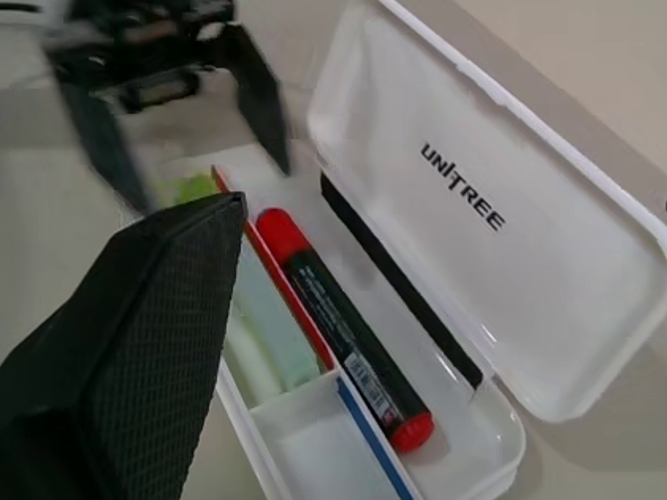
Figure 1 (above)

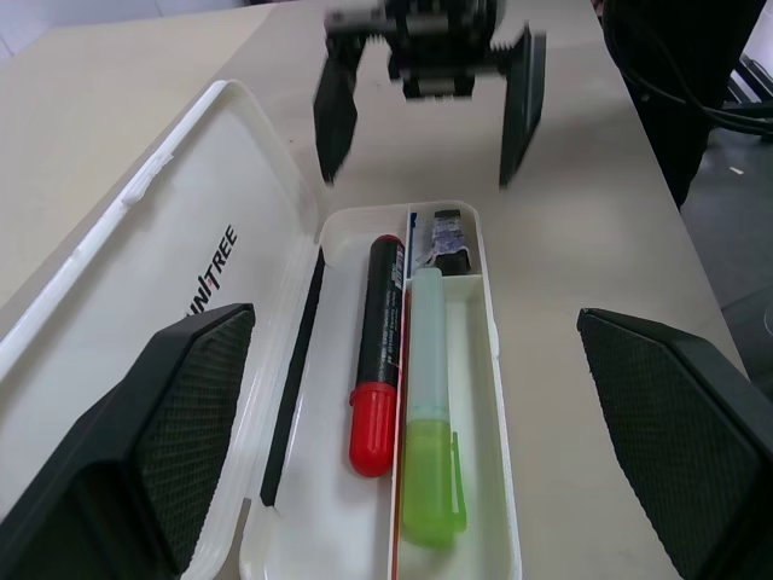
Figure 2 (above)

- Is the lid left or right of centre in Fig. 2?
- left
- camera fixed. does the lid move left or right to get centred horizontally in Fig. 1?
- left
